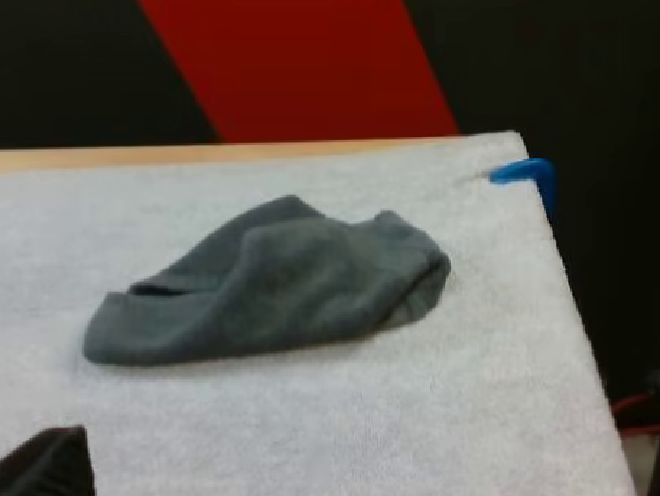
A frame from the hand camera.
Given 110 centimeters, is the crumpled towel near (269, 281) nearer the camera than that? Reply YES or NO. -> YES
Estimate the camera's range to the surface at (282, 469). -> around 49.4 centimeters
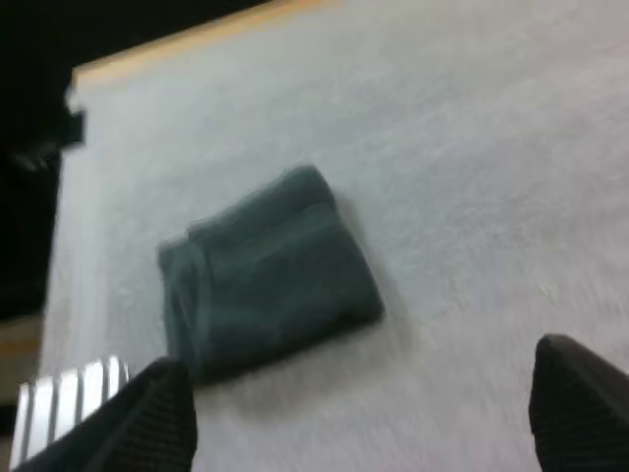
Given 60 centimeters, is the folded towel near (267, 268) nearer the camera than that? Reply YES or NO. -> YES
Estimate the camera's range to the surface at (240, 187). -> around 55.4 centimeters
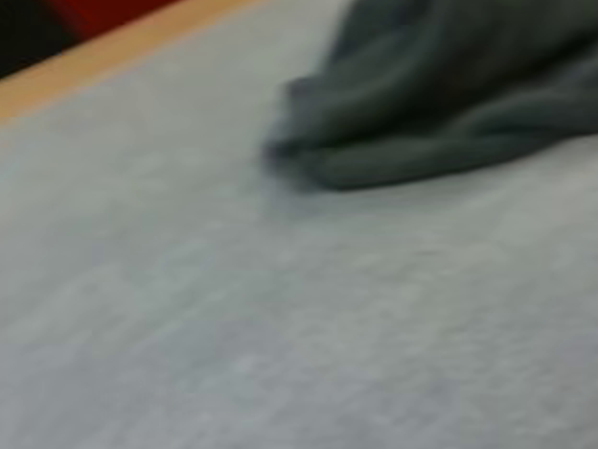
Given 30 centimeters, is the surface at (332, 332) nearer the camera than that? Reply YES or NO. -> NO
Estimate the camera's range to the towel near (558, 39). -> around 57.9 centimeters
